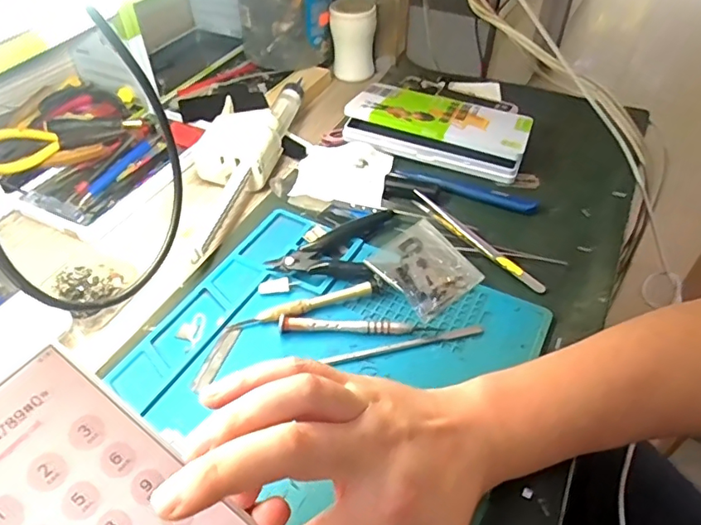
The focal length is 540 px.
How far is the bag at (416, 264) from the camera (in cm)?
42.6
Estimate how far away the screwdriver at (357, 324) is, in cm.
38.3
